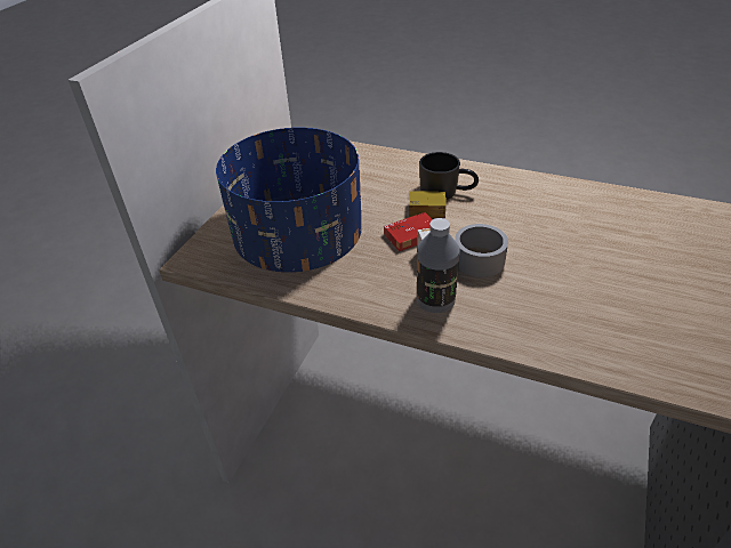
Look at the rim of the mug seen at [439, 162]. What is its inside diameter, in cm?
roughly 7.5 cm

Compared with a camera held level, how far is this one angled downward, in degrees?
roughly 42°

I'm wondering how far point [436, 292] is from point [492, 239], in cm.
roughly 19.8 cm

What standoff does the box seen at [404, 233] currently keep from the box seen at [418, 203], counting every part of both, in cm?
roughly 0.7 cm

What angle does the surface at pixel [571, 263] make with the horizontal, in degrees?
roughly 0°

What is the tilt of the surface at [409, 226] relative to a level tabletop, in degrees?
roughly 0°

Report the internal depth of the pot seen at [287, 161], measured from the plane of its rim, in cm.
roughly 15.2 cm

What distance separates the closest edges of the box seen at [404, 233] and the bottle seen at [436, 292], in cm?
roughly 10.8 cm

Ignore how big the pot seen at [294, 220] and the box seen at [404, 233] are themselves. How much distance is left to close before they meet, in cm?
roughly 4.4 cm

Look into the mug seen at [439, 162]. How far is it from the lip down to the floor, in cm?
roughly 6.1 cm

